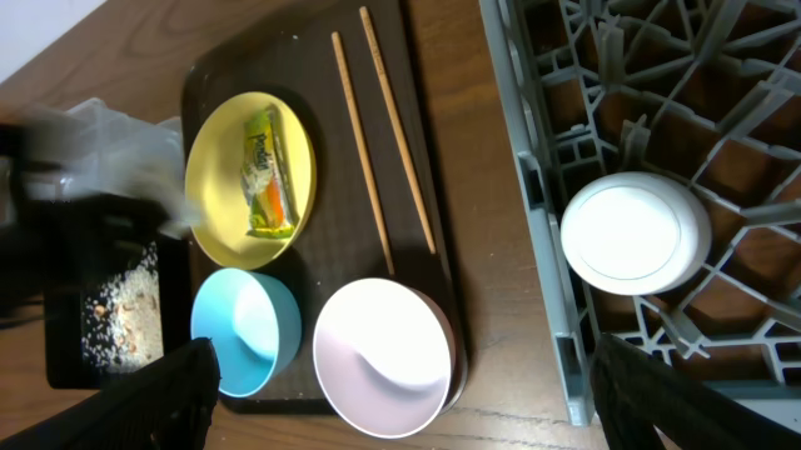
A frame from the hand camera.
- What forward advance puts the fingertips level with the wooden chopstick at (427, 231), in mm? Leave out the unit.
= 232
- what sideways move puts the gripper in line with the wooden chopstick at (427, 231), in mm? Leave out the unit. Count left as positive.
= -24
